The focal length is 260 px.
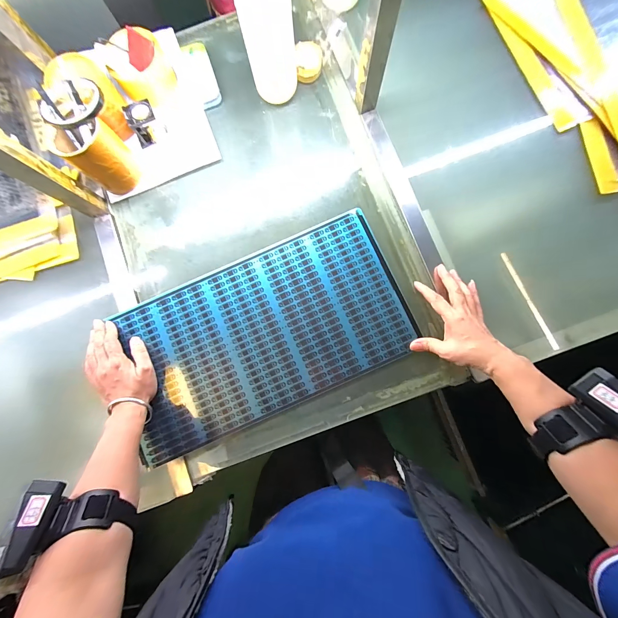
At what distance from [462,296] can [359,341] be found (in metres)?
0.169

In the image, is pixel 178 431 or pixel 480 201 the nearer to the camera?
pixel 178 431

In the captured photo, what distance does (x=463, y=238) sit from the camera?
0.514m

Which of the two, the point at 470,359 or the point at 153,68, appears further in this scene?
the point at 153,68

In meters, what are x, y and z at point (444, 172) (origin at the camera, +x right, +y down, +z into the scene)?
(0.256, -0.257, 0.500)

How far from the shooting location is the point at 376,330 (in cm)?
42.9

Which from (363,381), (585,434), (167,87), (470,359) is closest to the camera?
(585,434)

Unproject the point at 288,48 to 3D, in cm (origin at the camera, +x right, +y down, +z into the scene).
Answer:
(-3.1, -40.8, 41.4)

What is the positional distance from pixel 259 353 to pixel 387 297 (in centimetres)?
22.7

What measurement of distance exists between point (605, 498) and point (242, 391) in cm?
42.3

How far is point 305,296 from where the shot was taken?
0.438 m

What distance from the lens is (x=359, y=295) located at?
434 millimetres

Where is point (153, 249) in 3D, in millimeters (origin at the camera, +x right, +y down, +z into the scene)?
(-272, -104, 463)

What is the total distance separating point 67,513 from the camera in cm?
27.8

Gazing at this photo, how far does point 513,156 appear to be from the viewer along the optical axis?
1.558 ft

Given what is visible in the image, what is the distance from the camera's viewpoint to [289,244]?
0.448 meters

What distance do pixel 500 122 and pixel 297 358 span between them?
0.571m

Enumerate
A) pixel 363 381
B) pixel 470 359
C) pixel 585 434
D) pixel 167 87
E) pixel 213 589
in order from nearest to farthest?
pixel 213 589 → pixel 585 434 → pixel 470 359 → pixel 363 381 → pixel 167 87

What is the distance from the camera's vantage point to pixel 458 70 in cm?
49.8

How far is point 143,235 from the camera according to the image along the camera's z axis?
0.469m

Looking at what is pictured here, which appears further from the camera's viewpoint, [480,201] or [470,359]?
[480,201]

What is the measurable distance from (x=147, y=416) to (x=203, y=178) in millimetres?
406

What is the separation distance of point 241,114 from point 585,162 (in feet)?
1.995
